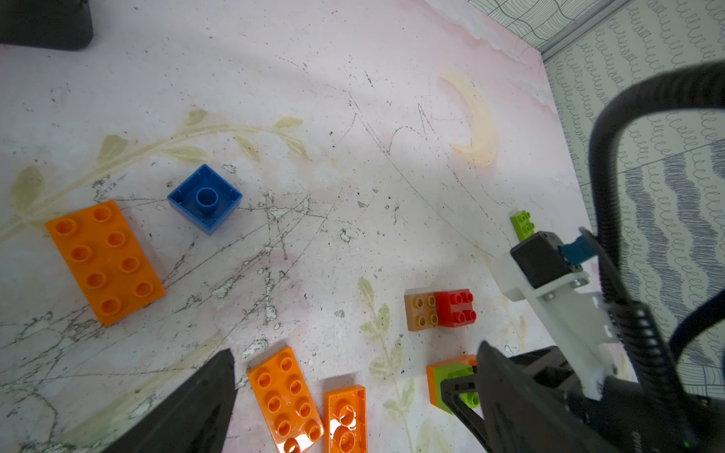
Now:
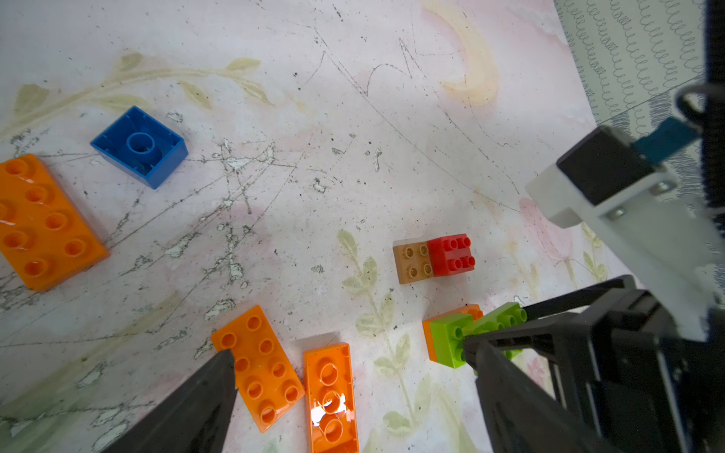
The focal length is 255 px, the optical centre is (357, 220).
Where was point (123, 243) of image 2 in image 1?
[178, 282]
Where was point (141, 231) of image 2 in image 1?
[194, 273]
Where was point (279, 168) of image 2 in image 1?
[312, 218]
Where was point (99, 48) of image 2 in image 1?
[172, 104]
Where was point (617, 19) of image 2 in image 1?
[600, 98]
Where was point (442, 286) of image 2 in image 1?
[444, 334]
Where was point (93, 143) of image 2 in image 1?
[169, 196]
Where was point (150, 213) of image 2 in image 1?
[202, 256]
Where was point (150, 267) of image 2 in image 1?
[199, 306]
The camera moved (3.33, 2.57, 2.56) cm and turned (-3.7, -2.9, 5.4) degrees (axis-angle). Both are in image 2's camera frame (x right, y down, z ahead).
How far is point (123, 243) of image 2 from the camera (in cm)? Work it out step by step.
Match in image 1: (178, 282)
Lens distortion: small
Without the rotation = (178, 282) rotated by (3.7, 2.9, -5.4) degrees = (205, 278)
Parallax in x = 205 − 123 = 82 px
Pixels from centre = 205 − 357 = -152 px
Depth = (focal length × move right − pixels from centre × move ahead) ÷ parallax = (255 × 3.33 − (-152) × 2.56) ÷ 82 = (849.15 − (-389.12)) ÷ 82 = 1238.27 ÷ 82 = 15.1 cm
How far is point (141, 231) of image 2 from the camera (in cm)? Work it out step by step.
Match in image 1: (194, 273)
Lens distortion: small
Without the rotation = (194, 273) rotated by (3.7, 2.9, -5.4) degrees = (218, 269)
Parallax in x = 218 − 141 = 77 px
Pixels from centre = 218 − 357 = -139 px
Depth = (focal length × move right − pixels from centre × move ahead) ÷ parallax = (255 × 3.33 − (-139) × 2.56) ÷ 77 = (849.15 − (-355.84)) ÷ 77 = 1204.99 ÷ 77 = 15.6 cm
